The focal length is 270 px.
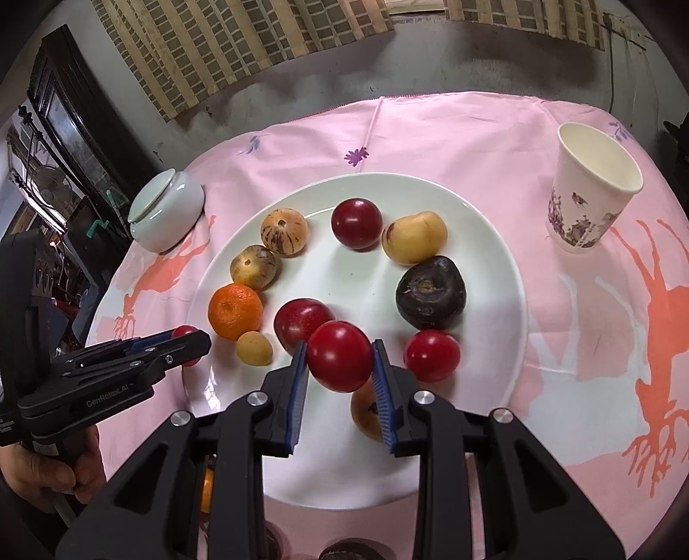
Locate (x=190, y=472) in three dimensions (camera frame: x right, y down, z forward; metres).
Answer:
(-0.043, 0.054, 0.051)

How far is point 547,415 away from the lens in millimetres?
111

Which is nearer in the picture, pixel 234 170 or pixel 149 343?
pixel 149 343

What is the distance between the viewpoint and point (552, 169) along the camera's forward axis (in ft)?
0.613

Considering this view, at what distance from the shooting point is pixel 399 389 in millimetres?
87

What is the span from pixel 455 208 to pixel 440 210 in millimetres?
14

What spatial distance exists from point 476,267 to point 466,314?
0.109 feet

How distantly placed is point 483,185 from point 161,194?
403 millimetres

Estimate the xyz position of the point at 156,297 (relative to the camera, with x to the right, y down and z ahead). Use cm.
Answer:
(-25.4, 2.2, 29.8)

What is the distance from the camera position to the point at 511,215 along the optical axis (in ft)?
0.615

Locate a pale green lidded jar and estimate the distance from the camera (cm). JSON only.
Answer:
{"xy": [166, 211], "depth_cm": 30.8}

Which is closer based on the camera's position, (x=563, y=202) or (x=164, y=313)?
(x=563, y=202)

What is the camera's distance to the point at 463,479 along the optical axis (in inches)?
1.76

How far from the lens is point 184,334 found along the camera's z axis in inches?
6.66

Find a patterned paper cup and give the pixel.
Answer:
[594,189]

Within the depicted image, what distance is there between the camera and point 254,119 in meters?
0.856

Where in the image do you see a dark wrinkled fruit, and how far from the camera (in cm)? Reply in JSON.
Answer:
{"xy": [430, 293], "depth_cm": 15.4}

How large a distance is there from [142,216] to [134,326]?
159 millimetres

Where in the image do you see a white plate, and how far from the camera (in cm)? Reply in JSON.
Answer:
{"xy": [357, 275], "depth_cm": 20.8}

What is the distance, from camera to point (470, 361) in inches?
5.61

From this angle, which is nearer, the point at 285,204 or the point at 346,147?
the point at 285,204
